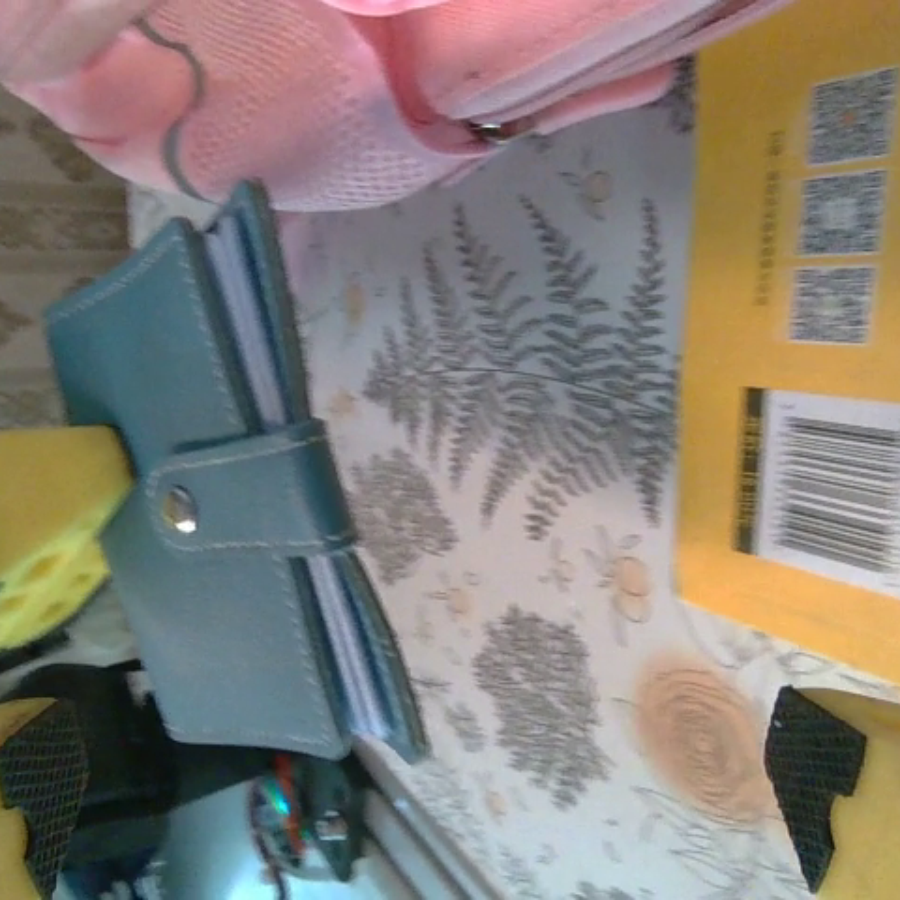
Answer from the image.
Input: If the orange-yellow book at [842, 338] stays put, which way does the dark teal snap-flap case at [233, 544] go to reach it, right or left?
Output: right
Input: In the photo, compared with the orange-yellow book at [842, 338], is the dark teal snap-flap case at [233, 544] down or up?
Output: down
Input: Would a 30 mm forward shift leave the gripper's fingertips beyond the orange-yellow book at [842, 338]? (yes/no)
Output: No.
